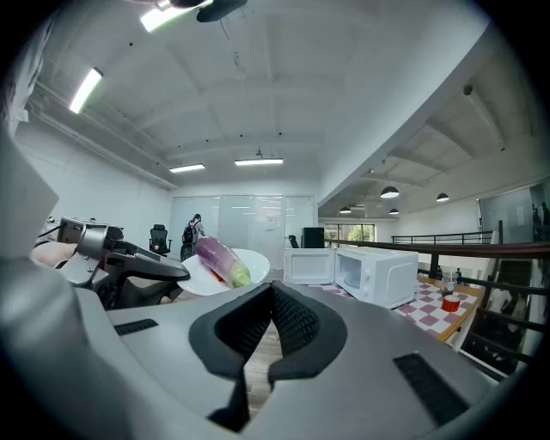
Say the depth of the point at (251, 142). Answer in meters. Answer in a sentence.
Its depth is about 3.40 metres.
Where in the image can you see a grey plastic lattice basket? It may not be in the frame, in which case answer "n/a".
n/a
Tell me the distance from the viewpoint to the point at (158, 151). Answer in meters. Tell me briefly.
About 3.49 metres from the camera.
